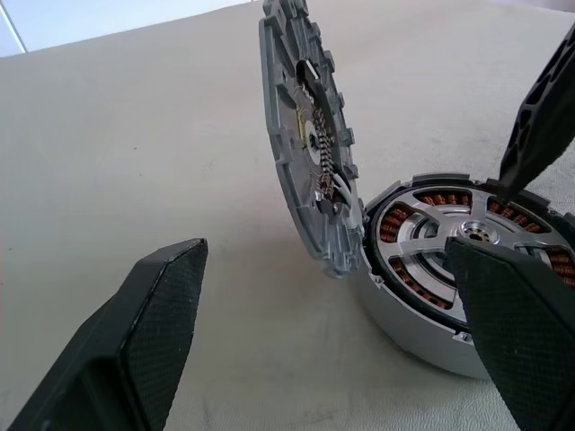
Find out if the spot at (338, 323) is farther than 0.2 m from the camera No.
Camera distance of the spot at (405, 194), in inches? Roughly 6.6 in from the viewpoint.
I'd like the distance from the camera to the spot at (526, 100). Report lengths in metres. Somewhere near 0.145 m.
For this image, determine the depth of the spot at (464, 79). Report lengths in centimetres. The spot at (464, 79) sits about 33.2 cm away.
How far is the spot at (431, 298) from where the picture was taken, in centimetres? Approximately 12.3 cm.
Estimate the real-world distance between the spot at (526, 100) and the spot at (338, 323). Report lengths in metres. 0.123 m or so.
